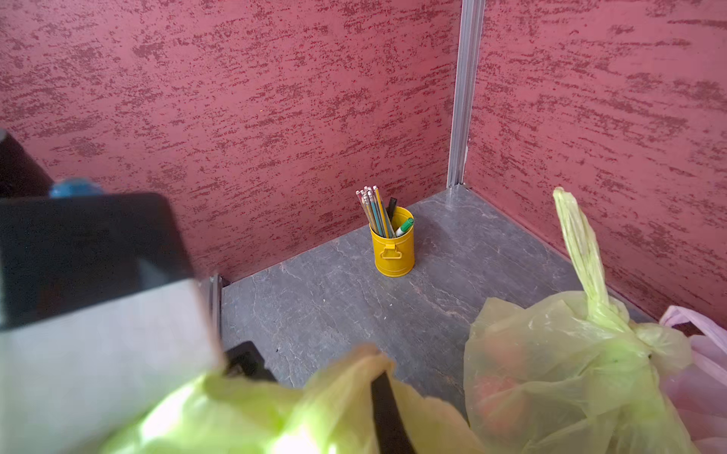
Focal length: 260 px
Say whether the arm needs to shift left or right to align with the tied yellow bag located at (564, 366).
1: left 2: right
2
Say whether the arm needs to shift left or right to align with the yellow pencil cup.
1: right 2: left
1
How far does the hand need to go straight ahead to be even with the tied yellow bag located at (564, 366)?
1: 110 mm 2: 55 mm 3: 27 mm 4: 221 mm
1
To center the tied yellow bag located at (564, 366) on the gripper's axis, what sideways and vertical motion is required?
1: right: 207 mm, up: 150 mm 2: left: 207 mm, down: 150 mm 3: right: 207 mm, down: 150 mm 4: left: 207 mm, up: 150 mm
3
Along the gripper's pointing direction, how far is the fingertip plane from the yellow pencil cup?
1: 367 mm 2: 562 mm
1
